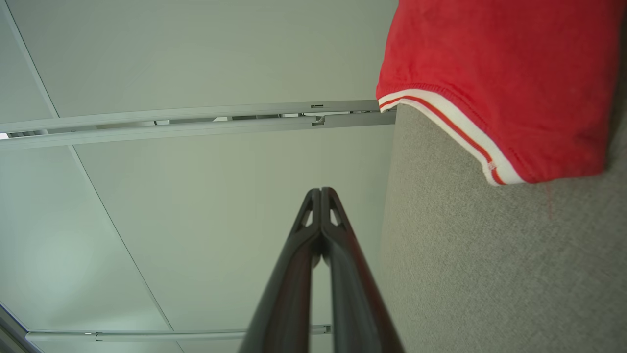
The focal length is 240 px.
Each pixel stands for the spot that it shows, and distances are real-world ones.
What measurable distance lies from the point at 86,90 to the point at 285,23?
54.5 cm

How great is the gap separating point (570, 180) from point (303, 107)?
23.26 inches

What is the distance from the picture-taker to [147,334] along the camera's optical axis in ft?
3.36

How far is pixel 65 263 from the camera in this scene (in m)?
0.84

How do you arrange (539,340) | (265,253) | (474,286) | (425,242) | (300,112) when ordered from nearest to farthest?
(539,340) → (474,286) → (425,242) → (300,112) → (265,253)

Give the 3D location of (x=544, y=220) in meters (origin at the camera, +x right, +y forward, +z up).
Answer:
(0.118, 0.118, -0.024)

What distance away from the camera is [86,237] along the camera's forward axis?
793mm

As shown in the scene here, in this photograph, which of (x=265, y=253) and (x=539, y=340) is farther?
(x=265, y=253)

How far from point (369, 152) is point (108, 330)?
1365 millimetres

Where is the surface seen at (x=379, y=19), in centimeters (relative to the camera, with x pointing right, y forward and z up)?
(15.6, 56.5, 36.8)

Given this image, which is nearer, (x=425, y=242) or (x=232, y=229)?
(x=425, y=242)

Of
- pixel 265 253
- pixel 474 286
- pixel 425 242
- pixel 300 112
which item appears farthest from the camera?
pixel 265 253

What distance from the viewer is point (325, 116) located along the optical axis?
66.0cm

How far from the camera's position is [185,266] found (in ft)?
2.83

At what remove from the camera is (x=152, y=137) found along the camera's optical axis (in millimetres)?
661

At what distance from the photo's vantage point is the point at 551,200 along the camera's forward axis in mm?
114

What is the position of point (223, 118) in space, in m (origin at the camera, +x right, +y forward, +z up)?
(-0.246, 0.652, 0.153)

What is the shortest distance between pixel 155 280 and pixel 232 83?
79.8 centimetres

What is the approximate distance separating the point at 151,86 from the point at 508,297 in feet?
2.52

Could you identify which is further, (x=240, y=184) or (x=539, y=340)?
(x=240, y=184)

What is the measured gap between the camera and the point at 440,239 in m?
0.21

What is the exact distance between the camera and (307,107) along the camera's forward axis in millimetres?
649

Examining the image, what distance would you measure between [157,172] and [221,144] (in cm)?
21.9
